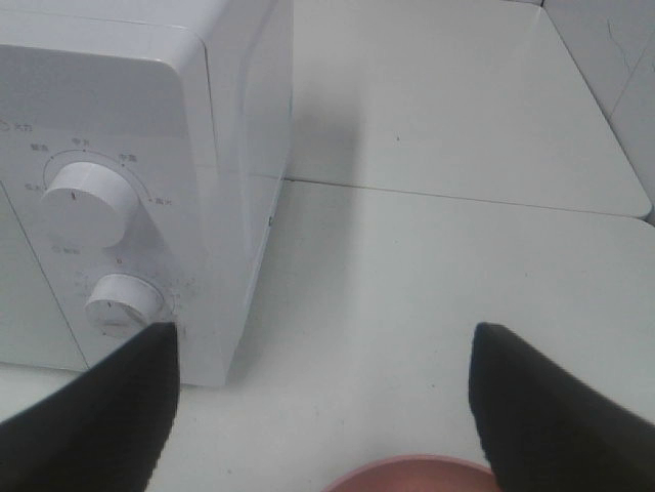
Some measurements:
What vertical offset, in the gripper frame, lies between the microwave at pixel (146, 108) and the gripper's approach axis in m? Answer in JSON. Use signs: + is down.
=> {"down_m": -0.043}
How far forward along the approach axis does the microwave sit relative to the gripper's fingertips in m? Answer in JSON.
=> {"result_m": 0.110}
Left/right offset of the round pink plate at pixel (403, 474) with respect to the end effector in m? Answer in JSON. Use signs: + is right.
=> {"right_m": 0.049}
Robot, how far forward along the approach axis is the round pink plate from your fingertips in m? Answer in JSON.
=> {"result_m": 0.137}
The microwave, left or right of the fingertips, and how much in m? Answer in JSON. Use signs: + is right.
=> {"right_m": -0.070}
